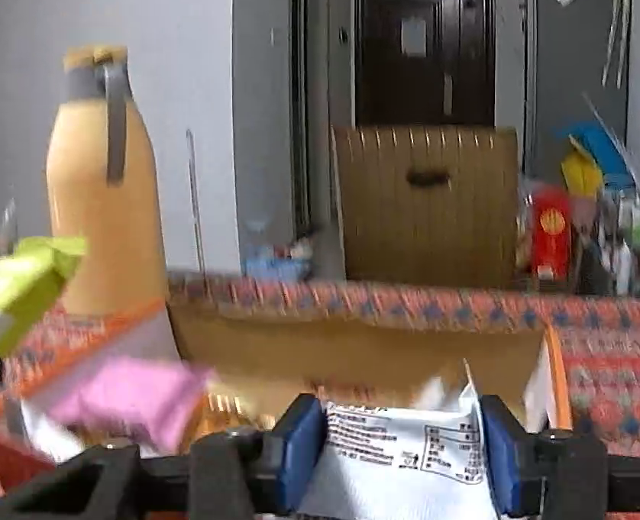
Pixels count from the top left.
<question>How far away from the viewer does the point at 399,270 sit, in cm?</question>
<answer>117.0 centimeters</answer>
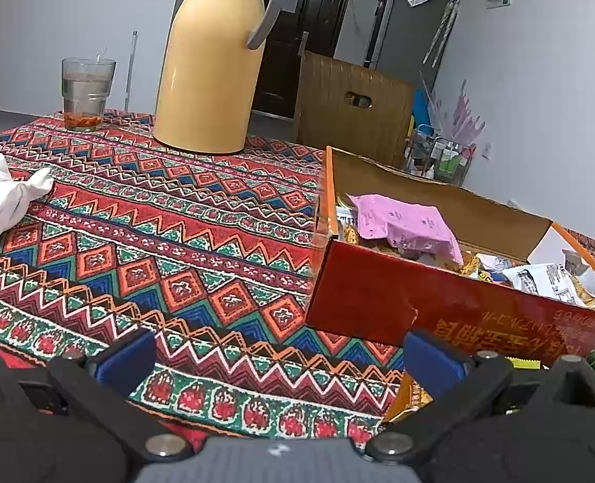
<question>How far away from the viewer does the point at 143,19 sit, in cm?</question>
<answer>218.8 centimeters</answer>
